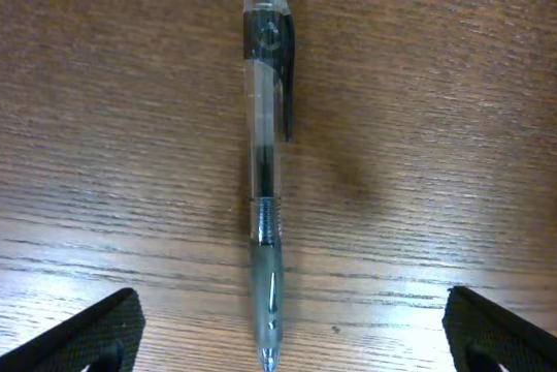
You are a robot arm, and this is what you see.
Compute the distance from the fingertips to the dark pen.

It's 83 mm.

